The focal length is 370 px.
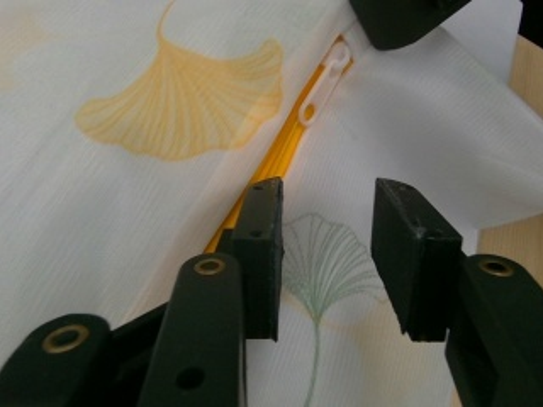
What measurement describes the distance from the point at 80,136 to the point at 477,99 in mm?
152

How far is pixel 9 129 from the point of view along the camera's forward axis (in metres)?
0.126

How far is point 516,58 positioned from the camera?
0.897 feet

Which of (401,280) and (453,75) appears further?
(453,75)

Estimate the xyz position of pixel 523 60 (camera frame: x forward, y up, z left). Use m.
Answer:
(0.277, 0.113, -0.198)

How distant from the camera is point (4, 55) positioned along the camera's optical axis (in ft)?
0.466

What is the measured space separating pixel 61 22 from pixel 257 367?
6.00 inches

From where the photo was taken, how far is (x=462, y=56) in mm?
155

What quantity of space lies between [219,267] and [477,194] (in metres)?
0.132

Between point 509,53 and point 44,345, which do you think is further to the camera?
point 509,53

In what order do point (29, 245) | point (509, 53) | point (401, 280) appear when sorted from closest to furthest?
1. point (401, 280)
2. point (29, 245)
3. point (509, 53)

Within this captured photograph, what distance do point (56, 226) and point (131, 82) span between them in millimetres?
48

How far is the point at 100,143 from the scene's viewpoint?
0.109 metres

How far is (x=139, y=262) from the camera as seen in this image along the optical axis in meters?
0.093

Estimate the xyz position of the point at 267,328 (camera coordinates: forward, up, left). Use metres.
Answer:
(0.077, -0.026, 0.001)

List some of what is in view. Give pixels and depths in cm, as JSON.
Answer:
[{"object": "zipper", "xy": [285, 153], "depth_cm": 14.8}]

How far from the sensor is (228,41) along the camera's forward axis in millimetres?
116

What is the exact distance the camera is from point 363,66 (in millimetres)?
166
